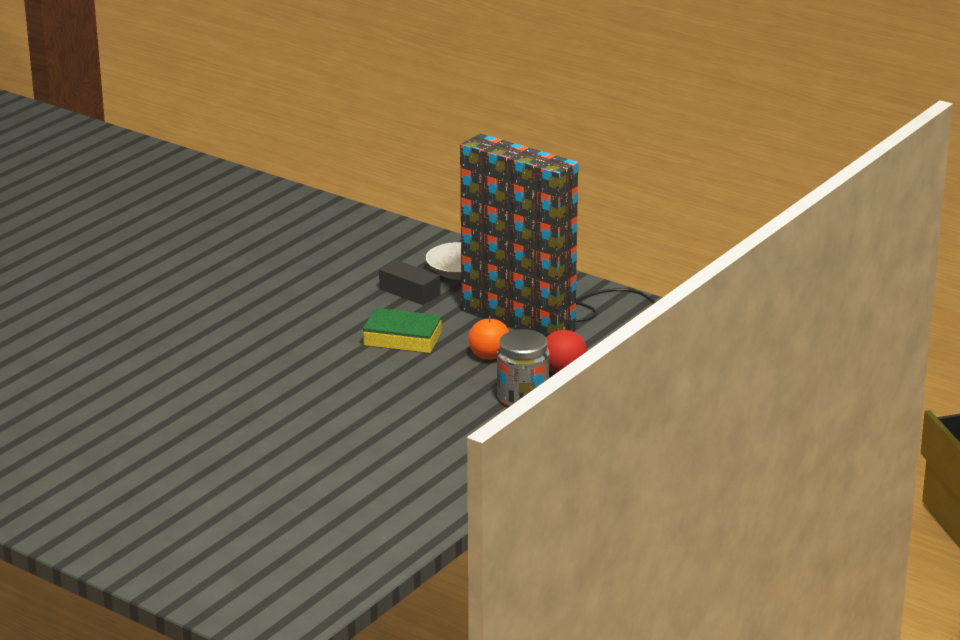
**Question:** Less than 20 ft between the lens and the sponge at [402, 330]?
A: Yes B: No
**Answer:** A

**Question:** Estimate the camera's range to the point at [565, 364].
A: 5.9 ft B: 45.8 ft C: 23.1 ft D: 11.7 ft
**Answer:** D

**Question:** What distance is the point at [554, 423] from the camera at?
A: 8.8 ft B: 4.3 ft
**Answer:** A

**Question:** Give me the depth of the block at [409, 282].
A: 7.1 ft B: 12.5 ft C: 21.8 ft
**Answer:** B

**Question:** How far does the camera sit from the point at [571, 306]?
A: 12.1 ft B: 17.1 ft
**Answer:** A

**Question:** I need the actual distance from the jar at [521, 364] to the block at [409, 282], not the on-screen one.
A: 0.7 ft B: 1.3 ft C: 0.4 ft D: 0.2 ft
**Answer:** B

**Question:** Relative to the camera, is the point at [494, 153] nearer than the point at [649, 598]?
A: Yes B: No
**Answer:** B

